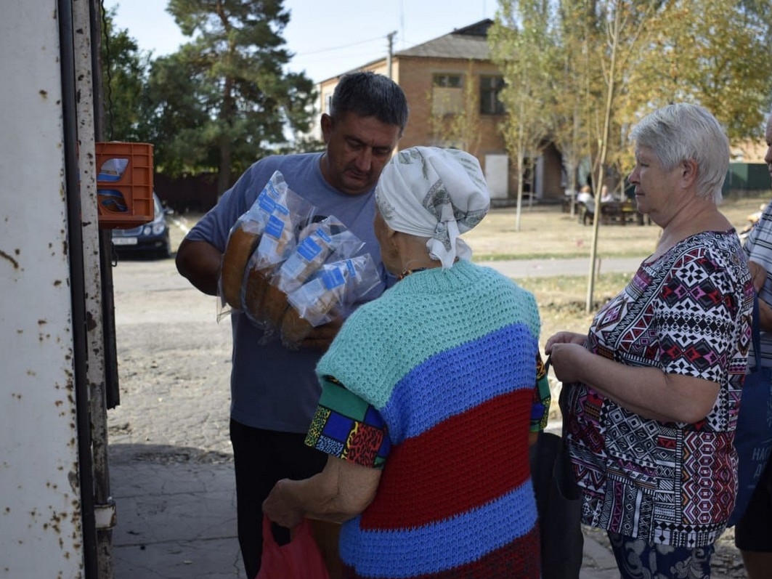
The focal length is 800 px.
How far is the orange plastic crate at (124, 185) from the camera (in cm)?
248.2
